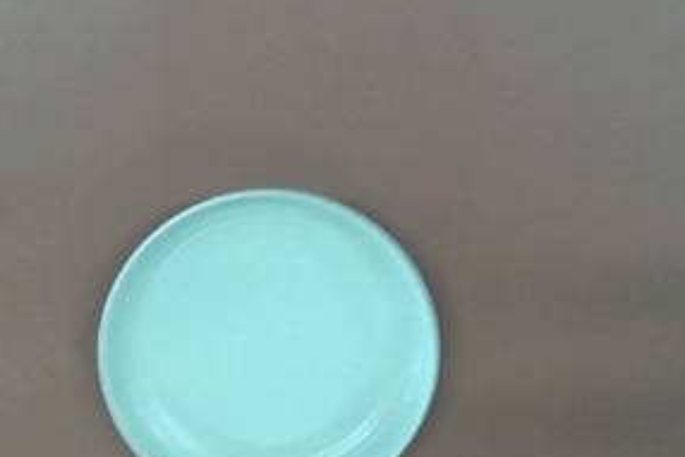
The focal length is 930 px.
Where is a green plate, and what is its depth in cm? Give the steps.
Location: (269, 352)
Edges: (97, 351), (441, 351)
Apparent size = 441 - 97 = 344 px
Real size ≈ 20.1 cm
Depth = focal length × real size / apparent size = 930 × 20.1 / 344 = 54.3 cm
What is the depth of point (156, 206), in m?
0.548
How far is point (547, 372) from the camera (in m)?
0.561
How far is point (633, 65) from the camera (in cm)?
52.0
